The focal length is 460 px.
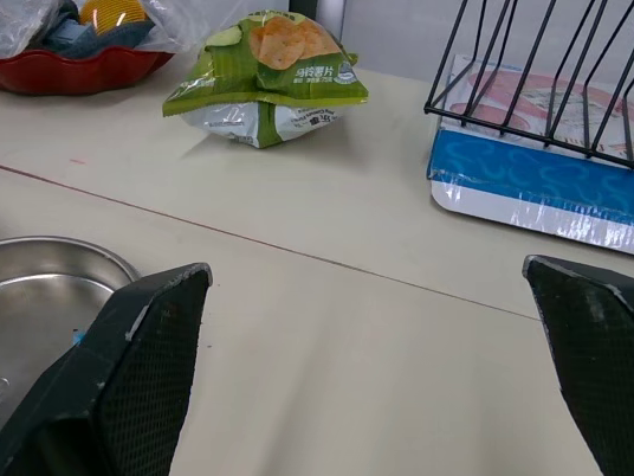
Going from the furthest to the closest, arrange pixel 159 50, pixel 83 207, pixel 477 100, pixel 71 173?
1. pixel 159 50
2. pixel 477 100
3. pixel 71 173
4. pixel 83 207

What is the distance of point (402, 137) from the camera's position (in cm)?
43.6

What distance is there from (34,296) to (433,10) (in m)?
0.664

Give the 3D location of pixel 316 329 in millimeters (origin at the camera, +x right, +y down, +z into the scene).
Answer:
(0, 45, 225)

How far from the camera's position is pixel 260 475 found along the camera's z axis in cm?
16.4

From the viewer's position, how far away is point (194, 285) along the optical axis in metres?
0.093

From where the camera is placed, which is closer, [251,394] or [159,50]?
[251,394]

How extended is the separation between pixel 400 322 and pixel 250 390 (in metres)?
0.086

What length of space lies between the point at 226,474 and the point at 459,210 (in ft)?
0.756

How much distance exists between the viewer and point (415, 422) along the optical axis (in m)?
0.188

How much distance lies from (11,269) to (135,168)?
0.418 feet

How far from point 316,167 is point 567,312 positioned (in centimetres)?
29.5

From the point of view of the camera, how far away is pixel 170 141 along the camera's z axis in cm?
38.0

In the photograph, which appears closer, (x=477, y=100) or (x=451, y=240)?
(x=451, y=240)

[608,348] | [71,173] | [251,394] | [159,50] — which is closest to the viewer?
[608,348]

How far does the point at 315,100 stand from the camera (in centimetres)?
33.3

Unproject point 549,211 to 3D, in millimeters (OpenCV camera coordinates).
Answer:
(157, -18, 308)

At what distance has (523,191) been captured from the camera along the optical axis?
0.312 m

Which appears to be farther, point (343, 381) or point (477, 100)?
point (477, 100)

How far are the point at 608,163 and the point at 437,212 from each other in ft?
0.418

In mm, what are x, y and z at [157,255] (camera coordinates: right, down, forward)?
(-89, 10, 259)

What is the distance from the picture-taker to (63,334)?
210 mm

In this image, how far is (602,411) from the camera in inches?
2.89
